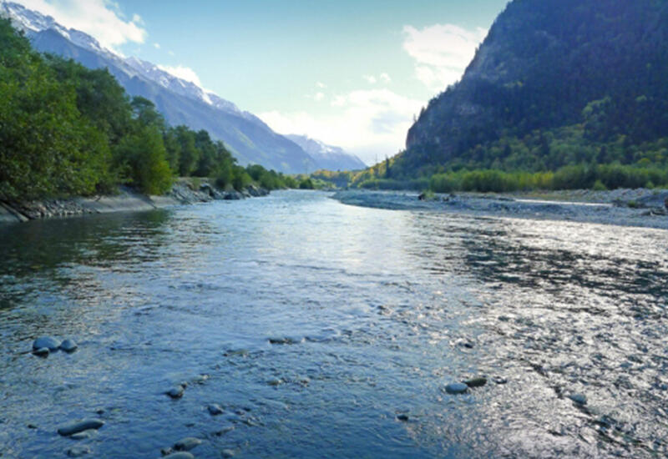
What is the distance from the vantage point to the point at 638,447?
4.88 meters

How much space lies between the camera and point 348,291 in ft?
41.7

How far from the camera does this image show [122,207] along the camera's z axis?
47.8 meters

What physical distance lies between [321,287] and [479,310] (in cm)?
468

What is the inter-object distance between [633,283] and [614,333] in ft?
22.4

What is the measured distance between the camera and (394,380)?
669 centimetres

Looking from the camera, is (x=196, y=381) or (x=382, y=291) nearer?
(x=196, y=381)

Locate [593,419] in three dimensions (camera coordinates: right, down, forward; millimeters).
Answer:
(3311, 2426, 5488)

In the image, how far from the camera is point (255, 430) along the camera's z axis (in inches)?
205

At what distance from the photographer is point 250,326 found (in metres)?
9.23

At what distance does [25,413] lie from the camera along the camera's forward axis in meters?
5.37

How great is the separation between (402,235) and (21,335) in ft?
75.0

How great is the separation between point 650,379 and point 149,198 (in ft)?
190

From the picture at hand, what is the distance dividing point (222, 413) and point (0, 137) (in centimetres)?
3281

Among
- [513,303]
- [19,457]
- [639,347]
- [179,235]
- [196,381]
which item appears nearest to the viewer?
[19,457]

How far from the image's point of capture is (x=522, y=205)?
212ft

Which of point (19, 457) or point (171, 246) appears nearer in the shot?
point (19, 457)

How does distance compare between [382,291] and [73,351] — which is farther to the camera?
[382,291]

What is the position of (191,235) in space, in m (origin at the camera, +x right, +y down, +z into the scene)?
(-8.59, 0.38, 25.92)

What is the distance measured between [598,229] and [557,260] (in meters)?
20.8

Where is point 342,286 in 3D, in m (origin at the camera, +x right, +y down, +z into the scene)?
(0.27, 1.77, 13.32)

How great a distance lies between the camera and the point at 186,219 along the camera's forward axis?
3766cm

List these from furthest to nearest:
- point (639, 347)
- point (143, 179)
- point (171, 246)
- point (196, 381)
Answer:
point (143, 179) → point (171, 246) → point (639, 347) → point (196, 381)
